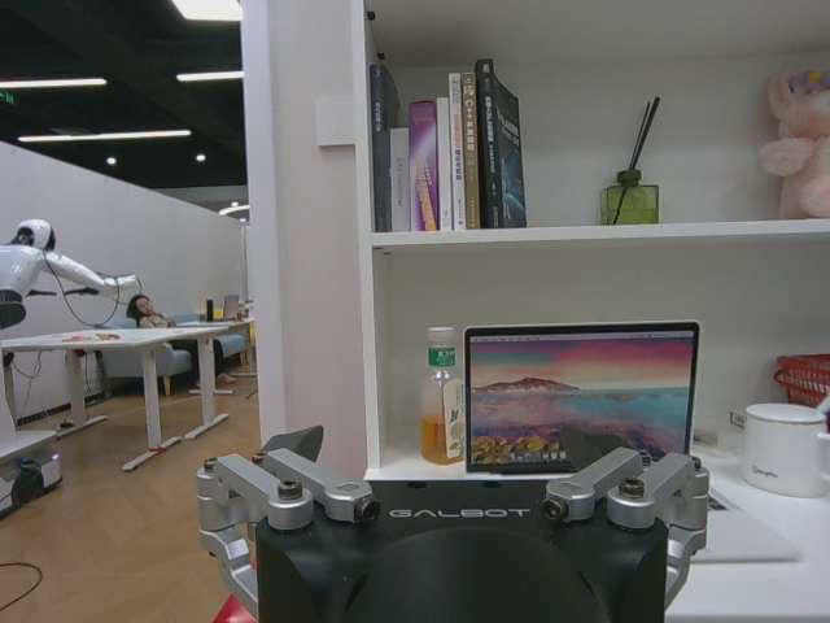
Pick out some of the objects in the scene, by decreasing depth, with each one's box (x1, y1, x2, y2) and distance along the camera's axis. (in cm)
1. silver laptop: [223, 295, 240, 321], 511.5 cm
2. blue sofa: [102, 314, 248, 395], 489.1 cm
3. white table: [178, 317, 257, 395], 467.9 cm
4. white table: [0, 326, 228, 471], 298.1 cm
5. green glass reed diffuser: [600, 96, 660, 225], 90.2 cm
6. pink plush toy: [760, 71, 830, 218], 84.8 cm
7. red plastic basket: [774, 354, 830, 406], 84.5 cm
8. book: [389, 127, 411, 231], 79.0 cm
9. book: [436, 97, 453, 231], 77.4 cm
10. book: [409, 100, 440, 231], 77.3 cm
11. book: [370, 64, 399, 231], 77.3 cm
12. book: [476, 60, 527, 227], 77.0 cm
13. book: [449, 73, 467, 230], 76.8 cm
14. book: [462, 73, 481, 228], 74.7 cm
15. silver laptop: [464, 322, 799, 563], 66.2 cm
16. white mug: [742, 404, 830, 497], 61.2 cm
17. white table: [667, 448, 830, 623], 43.1 cm

